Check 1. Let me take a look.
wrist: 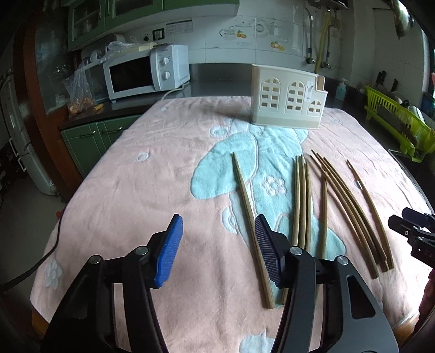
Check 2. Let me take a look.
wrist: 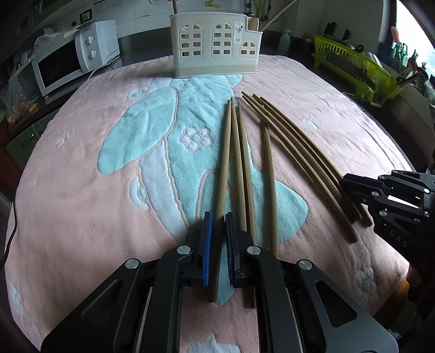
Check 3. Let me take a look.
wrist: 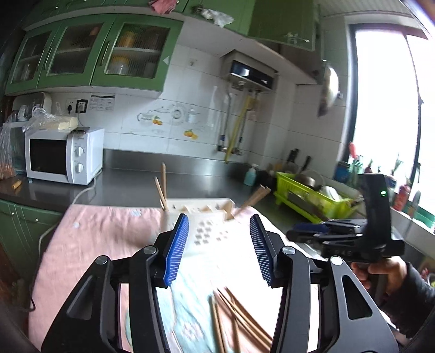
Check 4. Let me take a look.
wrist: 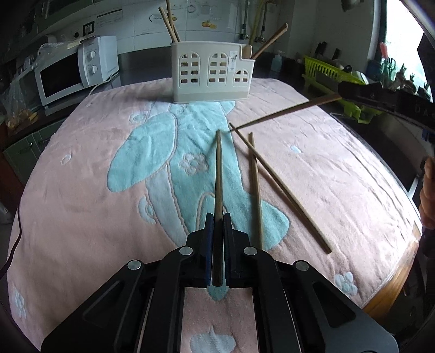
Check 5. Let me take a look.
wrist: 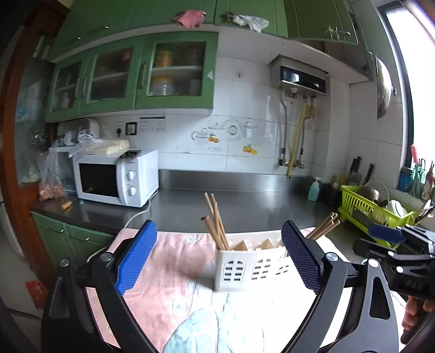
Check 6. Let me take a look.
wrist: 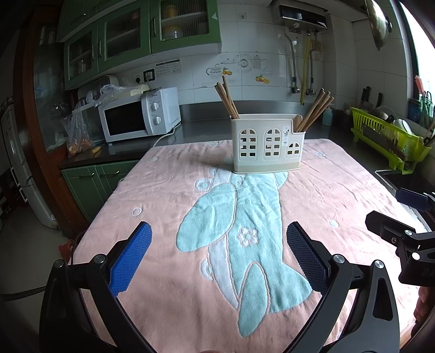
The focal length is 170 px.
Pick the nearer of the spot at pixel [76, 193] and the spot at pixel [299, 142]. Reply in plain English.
The spot at pixel [299, 142] sits closer.
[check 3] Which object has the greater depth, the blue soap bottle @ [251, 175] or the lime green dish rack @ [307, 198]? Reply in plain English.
The blue soap bottle is more distant.
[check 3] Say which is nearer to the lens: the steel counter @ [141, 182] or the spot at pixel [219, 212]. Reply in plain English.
The closer one is the spot at pixel [219, 212].
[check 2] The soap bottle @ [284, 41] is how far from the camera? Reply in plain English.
The camera is 75.0 centimetres from the soap bottle @ [284, 41].
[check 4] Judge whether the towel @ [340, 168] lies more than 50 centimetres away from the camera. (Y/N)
N.
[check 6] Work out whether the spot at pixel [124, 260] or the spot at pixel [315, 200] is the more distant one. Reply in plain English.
Probably the spot at pixel [315, 200].
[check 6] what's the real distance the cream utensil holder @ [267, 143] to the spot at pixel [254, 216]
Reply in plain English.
Just about 18.7 centimetres.
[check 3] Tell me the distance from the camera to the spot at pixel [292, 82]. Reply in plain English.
It's roughly 112.7 centimetres from the lens.
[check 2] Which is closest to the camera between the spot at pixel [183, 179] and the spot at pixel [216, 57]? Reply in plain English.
The nearer one is the spot at pixel [183, 179].
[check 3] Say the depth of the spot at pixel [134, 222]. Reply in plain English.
I'd say 47.5 centimetres.
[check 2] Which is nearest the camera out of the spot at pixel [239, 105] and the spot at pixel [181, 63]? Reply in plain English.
The spot at pixel [239, 105] is nearer the lens.
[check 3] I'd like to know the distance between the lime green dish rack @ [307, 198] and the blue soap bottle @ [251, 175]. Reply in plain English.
Roughly 51.0 centimetres.
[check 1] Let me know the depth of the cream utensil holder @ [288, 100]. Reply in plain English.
About 33.8 centimetres.
